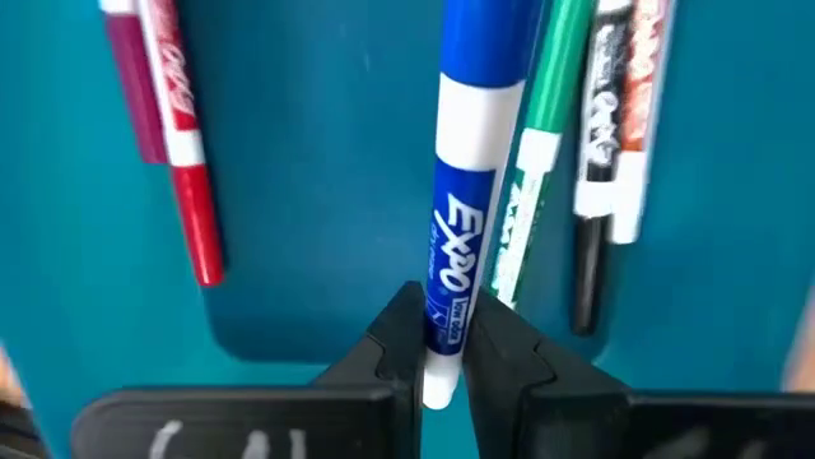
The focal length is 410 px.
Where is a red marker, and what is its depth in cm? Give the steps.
Position in the image: (187, 160)
Endpoints: (167, 144), (200, 138)
Apparent size = sqrt((200 - 167)**2 + (144 - 138)**2) = 34 px
Actual size ~ 1.1 cm
Distance = focal length * actual size / apparent size = 410 * 1.1 / 34 = 13.3 cm
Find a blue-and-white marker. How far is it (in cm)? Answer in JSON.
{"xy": [490, 26], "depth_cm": 4.2}
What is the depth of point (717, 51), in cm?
12.5
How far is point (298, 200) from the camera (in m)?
0.15
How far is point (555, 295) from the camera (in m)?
0.16
